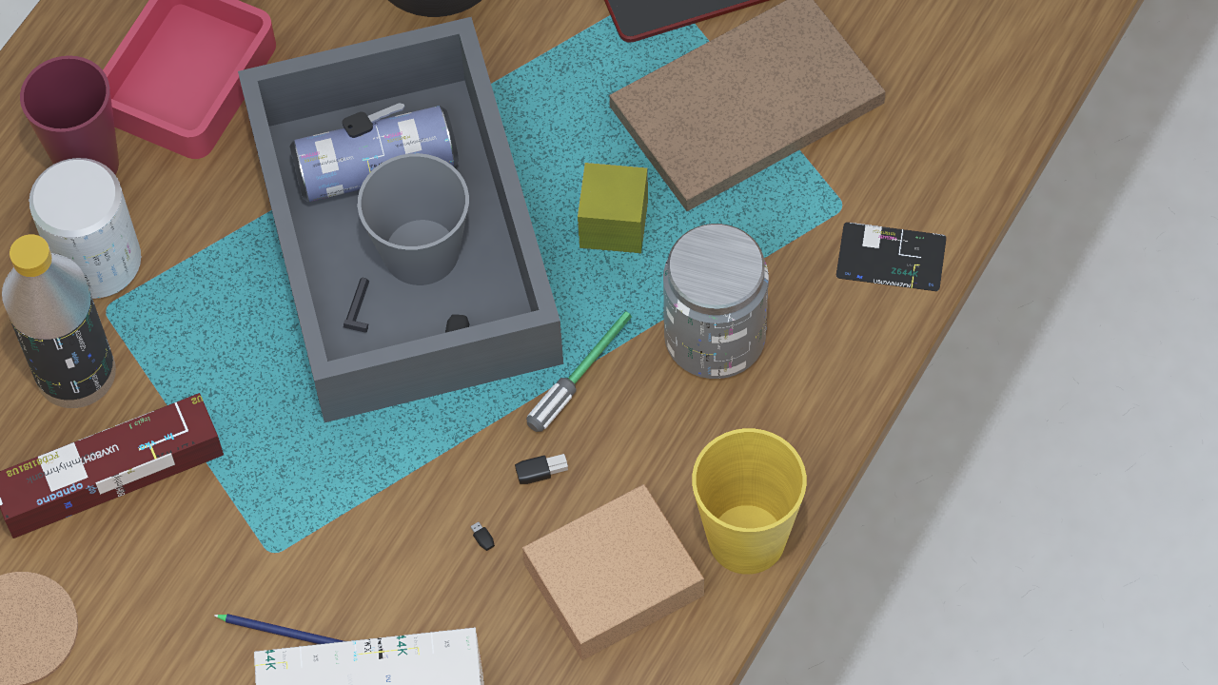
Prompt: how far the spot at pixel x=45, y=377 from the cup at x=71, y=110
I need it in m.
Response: 0.25

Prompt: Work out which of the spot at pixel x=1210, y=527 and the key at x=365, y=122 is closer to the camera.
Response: key at x=365, y=122

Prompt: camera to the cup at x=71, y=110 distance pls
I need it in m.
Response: 2.59

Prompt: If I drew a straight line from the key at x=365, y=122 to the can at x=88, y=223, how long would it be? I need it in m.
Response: 0.25

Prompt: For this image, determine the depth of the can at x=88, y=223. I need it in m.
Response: 2.47

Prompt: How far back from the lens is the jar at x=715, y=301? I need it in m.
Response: 2.41

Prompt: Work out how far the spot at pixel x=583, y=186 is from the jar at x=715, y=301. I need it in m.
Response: 0.19

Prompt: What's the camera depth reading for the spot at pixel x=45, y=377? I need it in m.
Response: 2.47

